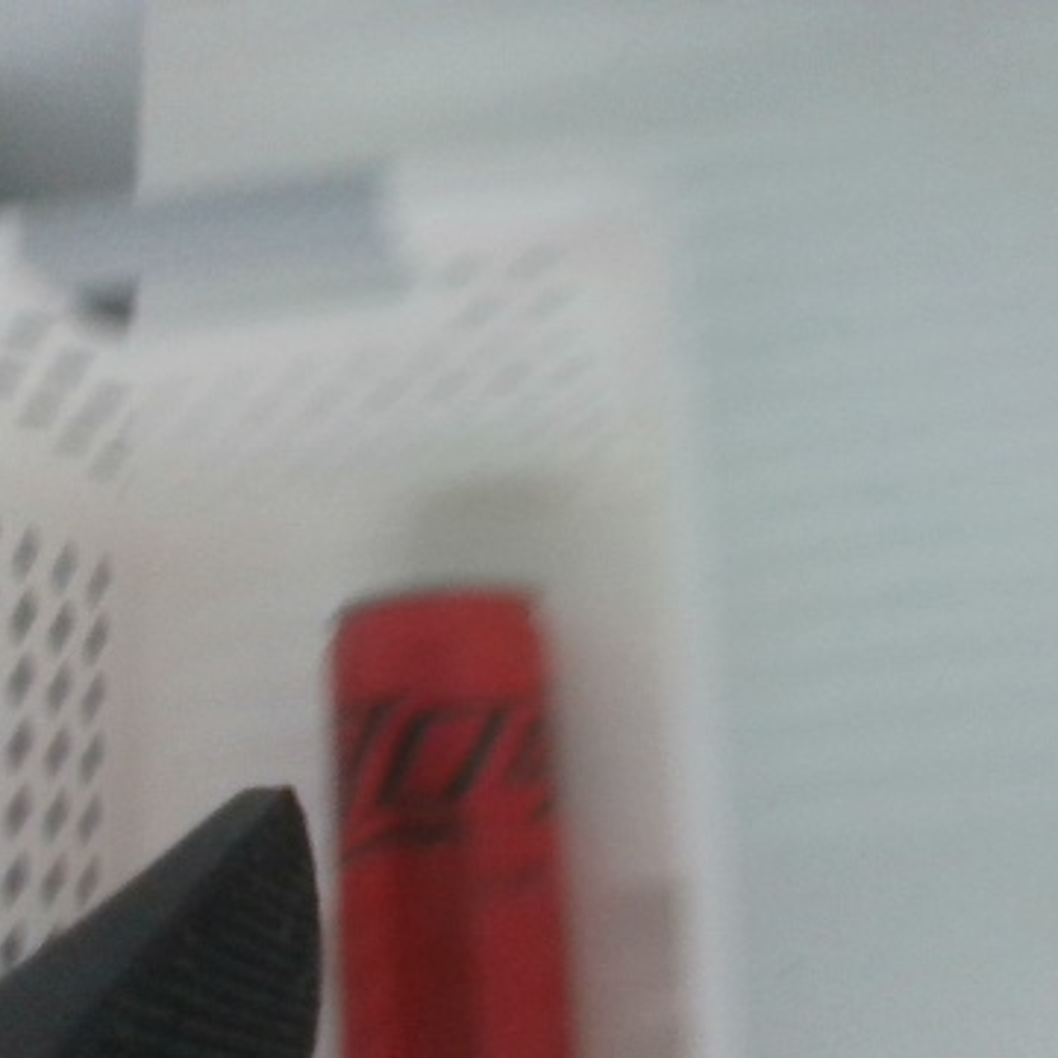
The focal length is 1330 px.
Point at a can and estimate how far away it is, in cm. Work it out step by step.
Position in the image: (456, 974)
Endpoints: (339, 831), (556, 820)
Span in pixels = sqrt((556 - 339)^2 + (831 - 820)^2) = 217 px
Actual span ≈ 4.9 cm
Distance = focal length * actual span / span in pixels = 1330 * 4.9 / 217 = 30.0 cm
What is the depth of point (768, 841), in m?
0.36
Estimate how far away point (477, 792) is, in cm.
29.7
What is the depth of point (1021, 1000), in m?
0.34
